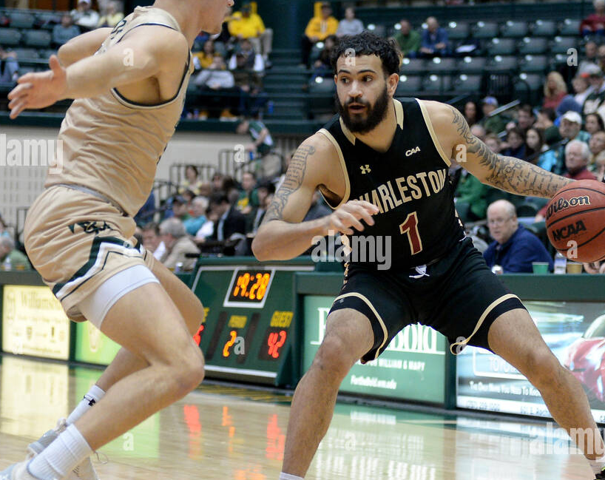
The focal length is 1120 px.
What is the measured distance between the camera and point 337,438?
784 cm

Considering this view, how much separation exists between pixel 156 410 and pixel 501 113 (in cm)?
1372

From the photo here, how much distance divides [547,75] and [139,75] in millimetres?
15363

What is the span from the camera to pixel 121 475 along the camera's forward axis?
6.13 metres

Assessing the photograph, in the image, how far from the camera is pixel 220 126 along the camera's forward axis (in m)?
24.0

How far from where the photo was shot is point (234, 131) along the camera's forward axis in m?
24.2

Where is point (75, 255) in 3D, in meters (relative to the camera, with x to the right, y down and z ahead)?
(-0.78, 0.05, 3.90)

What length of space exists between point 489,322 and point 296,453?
0.94m

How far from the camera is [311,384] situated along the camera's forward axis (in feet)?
14.4

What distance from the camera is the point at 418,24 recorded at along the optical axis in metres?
23.2

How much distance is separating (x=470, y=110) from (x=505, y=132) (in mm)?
870

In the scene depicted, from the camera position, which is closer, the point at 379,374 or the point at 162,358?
the point at 162,358

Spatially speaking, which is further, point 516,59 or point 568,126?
point 516,59

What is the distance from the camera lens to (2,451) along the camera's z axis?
700 centimetres

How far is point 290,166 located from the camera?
4.71m

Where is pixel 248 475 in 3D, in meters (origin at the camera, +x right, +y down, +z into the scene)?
(-0.30, 1.30, 6.16)

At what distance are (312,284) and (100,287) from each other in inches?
280

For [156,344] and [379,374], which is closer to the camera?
[156,344]

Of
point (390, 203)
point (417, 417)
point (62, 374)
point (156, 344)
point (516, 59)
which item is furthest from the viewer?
point (516, 59)

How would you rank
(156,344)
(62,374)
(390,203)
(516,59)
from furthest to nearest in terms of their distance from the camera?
(516,59)
(62,374)
(390,203)
(156,344)

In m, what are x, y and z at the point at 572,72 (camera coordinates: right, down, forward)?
(4.50, -2.79, 18.59)

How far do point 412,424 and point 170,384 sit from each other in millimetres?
5230

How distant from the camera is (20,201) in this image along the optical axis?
79.5ft
